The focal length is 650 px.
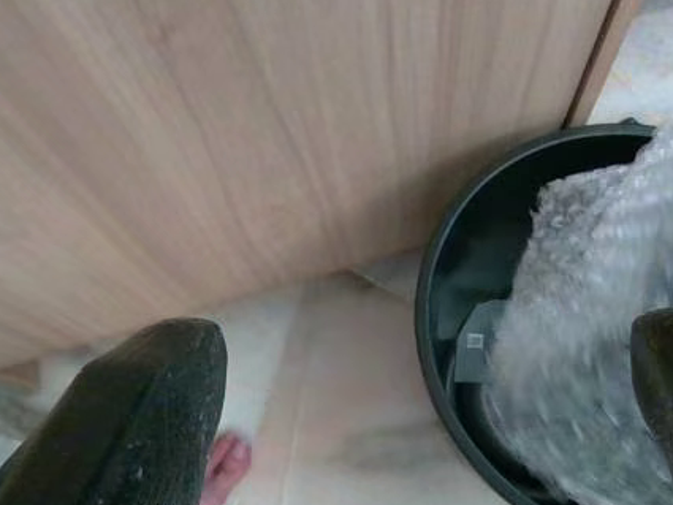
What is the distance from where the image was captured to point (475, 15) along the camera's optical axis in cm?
34.2

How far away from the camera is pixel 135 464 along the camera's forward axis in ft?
0.22

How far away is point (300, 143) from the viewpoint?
405 millimetres

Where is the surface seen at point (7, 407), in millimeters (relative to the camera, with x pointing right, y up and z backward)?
(-338, -160, -677)

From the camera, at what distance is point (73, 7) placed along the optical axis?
271 mm

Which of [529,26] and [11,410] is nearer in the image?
[529,26]

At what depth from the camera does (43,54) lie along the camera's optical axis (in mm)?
289

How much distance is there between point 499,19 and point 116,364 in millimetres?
325

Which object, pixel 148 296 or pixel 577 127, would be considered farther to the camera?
pixel 148 296

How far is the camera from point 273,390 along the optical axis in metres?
0.65

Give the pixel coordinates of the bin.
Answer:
[466, 265]

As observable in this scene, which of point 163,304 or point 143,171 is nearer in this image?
point 143,171

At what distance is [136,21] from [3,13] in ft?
0.16

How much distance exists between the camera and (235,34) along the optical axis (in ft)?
1.01

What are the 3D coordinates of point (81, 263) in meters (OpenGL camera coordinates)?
(-0.180, -0.008, -0.468)

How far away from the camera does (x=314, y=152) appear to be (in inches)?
16.50

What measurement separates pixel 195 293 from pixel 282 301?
0.382 ft

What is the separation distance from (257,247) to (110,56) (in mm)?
246
